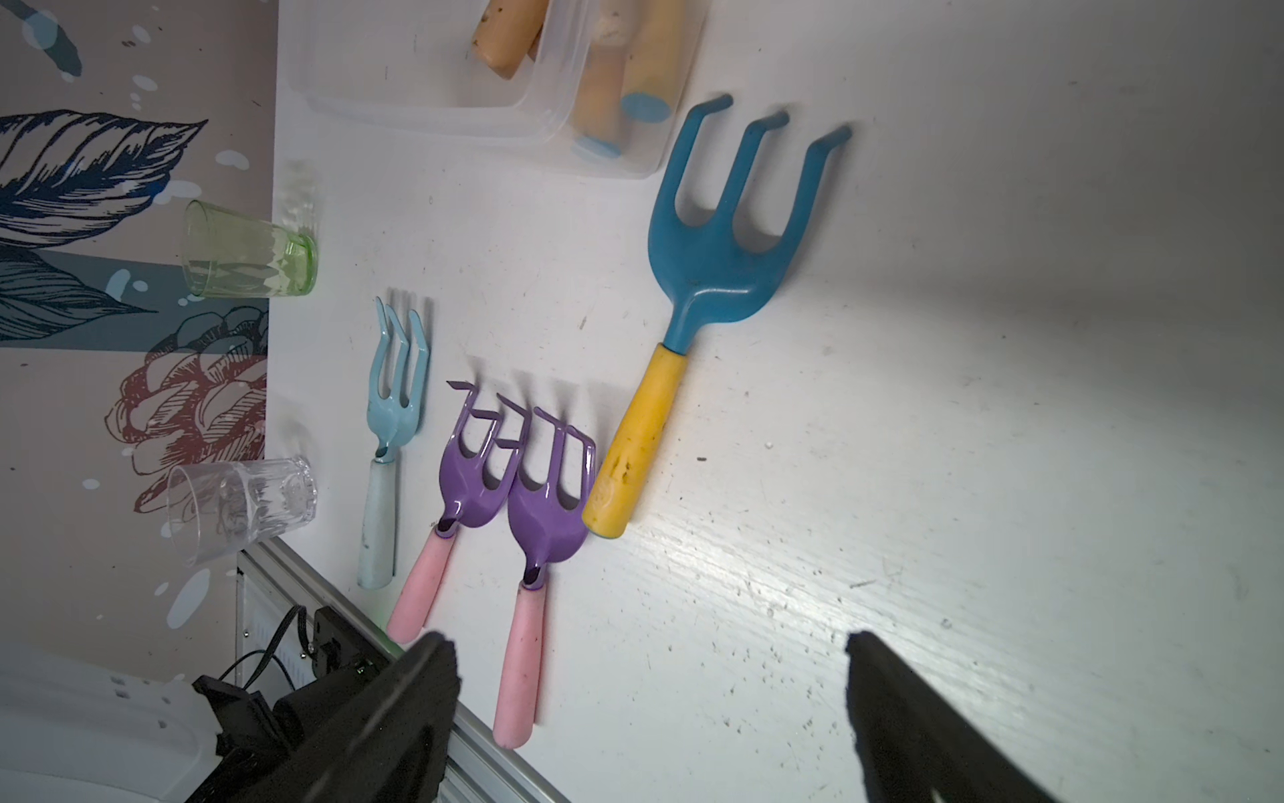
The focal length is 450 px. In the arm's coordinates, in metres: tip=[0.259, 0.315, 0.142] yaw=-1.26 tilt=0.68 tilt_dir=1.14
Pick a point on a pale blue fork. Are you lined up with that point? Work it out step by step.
Pale blue fork: at (390, 416)
Spot straight below the gripper: (792, 509)
Gap right in the picture ≈ -0.310 m
Gap up in the picture ≈ 0.030 m
Picture right, in the arm's axes = (cos(yaw), sin(yaw)) = (cos(-1.26), sin(-1.26)) = (0.306, -0.952)
Picture up, in the arm's axes = (-sin(yaw), cos(yaw)) = (0.952, 0.306)
Move = gap right * picture right + gap up * picture up = -0.310 * (0.306, -0.952) + 0.030 * (0.952, 0.306) = (-0.066, 0.304) m
Target = tip + move = (0.259, 0.315) + (-0.066, 0.304) = (0.193, 0.619) m
Distance to move = sqrt((-0.066)^2 + 0.304^2) = 0.311 m
Lined up (within 0.02 m)? 0.311 >= 0.02, so no
